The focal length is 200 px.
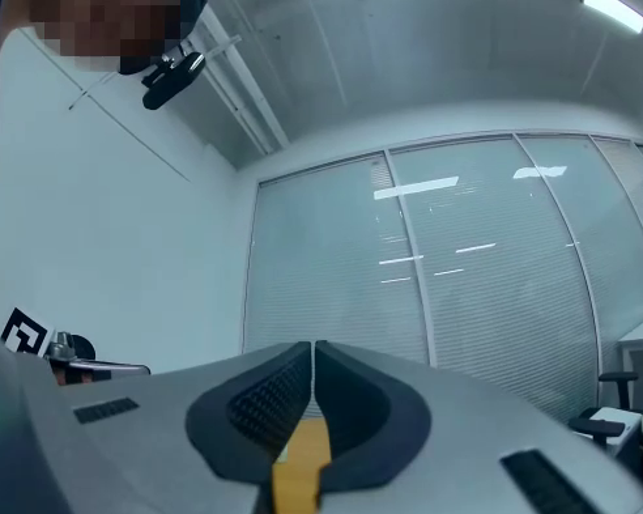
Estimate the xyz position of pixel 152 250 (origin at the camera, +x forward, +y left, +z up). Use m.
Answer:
(0.864, 0.913, 0.025)

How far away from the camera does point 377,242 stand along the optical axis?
3.643ft

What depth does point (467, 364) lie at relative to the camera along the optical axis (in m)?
0.769

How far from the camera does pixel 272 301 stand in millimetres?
1198

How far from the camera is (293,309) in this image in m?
1.139

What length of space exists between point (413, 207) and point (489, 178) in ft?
1.839

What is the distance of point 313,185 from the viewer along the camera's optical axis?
138.7 cm

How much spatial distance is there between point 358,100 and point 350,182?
1.026 meters

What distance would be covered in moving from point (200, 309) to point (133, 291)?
1.430 feet

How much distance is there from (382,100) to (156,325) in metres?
2.377

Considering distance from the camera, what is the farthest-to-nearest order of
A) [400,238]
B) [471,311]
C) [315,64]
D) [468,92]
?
[315,64] → [468,92] → [400,238] → [471,311]

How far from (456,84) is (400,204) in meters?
1.545

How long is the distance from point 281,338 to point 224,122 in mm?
1989

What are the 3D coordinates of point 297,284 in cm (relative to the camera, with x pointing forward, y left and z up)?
(118.1, 14.5, -16.7)

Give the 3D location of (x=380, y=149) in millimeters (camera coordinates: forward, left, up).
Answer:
(1279, -433, 762)

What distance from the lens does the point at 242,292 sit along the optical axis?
1.248 metres

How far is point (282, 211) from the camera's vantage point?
4.578ft

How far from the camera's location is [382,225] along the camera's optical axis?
1.131 meters

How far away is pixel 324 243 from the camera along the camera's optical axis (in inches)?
47.62

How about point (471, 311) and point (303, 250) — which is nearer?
point (471, 311)

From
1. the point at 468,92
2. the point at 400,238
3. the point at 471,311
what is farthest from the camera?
the point at 468,92

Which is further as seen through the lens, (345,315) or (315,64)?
(315,64)

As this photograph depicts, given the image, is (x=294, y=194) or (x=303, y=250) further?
(x=294, y=194)
